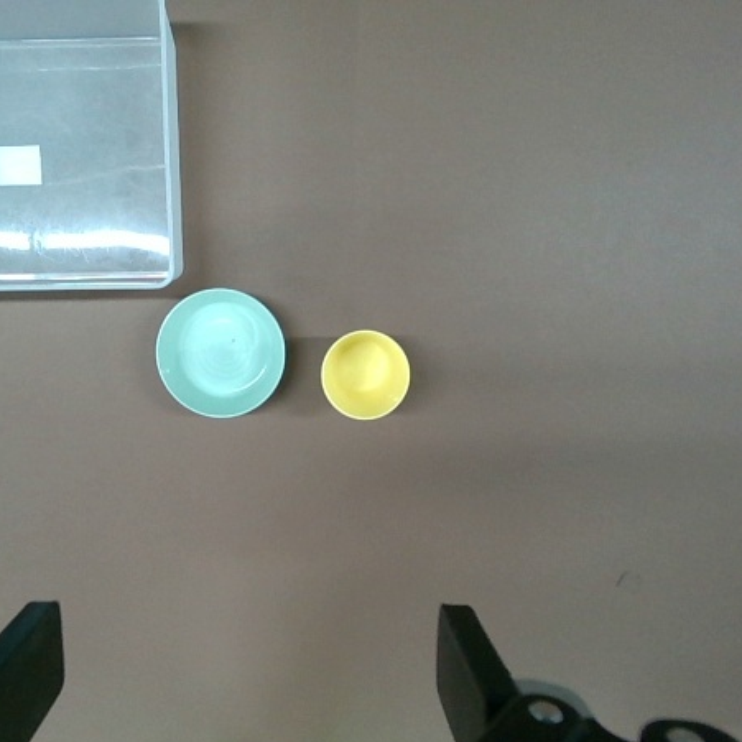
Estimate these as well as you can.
Only counting the approach direction, the yellow cup is forward of the fingertip plane by 43.2 cm.
The sideways and vertical offset from the gripper's axis to the yellow cup is 8.0 cm right and 5.0 cm up.
